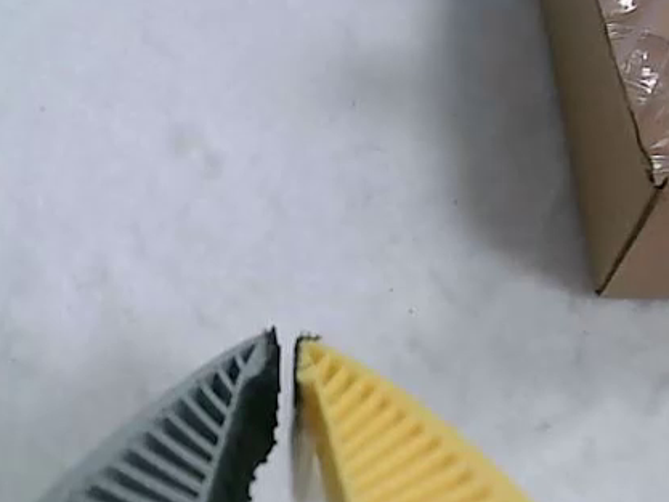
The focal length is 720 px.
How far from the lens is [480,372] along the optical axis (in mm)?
187

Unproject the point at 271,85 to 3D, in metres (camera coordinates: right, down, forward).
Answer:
(-0.021, -0.056, 0.242)

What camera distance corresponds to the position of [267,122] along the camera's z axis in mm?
233

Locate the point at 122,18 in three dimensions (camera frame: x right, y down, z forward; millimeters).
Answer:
(-78, -85, 262)

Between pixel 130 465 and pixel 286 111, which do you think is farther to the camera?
pixel 286 111

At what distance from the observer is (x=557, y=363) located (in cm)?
18.7

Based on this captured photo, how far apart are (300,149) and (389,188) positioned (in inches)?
1.24

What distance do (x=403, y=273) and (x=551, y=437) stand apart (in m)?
0.06

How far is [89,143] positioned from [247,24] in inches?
2.82

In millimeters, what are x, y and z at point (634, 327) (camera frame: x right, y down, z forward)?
(78, 20, 191)

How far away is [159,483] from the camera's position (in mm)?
91

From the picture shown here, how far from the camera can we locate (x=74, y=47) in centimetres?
25.6

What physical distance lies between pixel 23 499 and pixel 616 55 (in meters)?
0.18

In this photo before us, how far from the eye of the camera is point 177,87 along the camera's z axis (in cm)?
24.3

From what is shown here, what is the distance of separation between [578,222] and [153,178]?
0.13 metres

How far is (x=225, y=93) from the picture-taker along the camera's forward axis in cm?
24.0

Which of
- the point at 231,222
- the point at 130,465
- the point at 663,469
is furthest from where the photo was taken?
the point at 231,222

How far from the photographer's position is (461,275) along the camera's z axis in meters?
0.20

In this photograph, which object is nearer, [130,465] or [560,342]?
[130,465]

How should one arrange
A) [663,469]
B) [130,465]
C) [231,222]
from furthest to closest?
1. [231,222]
2. [663,469]
3. [130,465]

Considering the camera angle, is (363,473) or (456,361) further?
(456,361)

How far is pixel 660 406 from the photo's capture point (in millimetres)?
181
